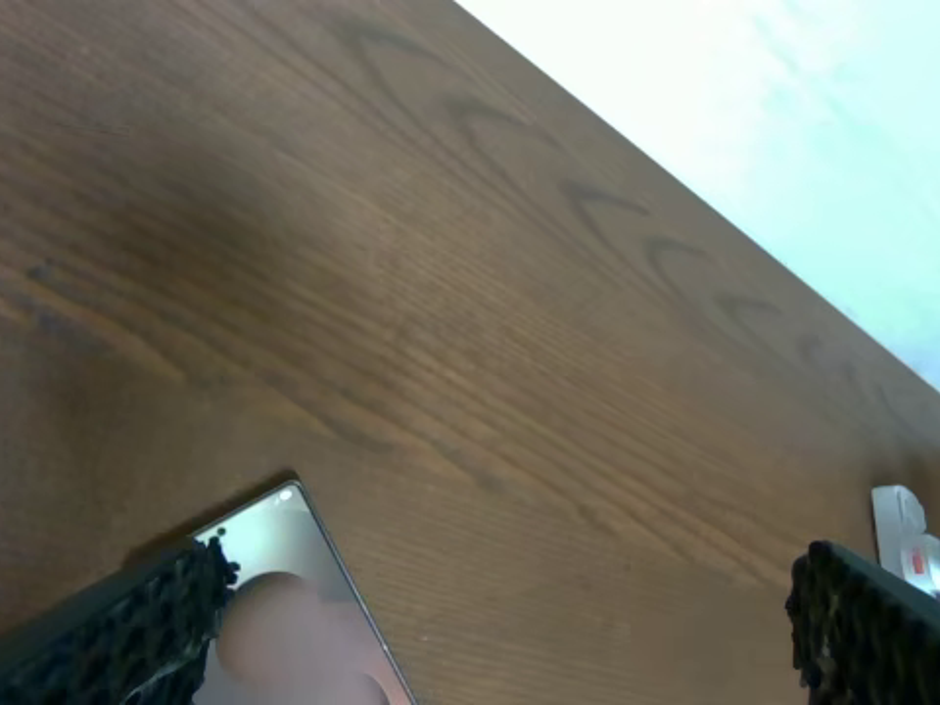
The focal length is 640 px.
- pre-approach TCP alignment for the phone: 8.9 cm to the left; 15.8 cm down
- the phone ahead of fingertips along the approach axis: 11.4 cm
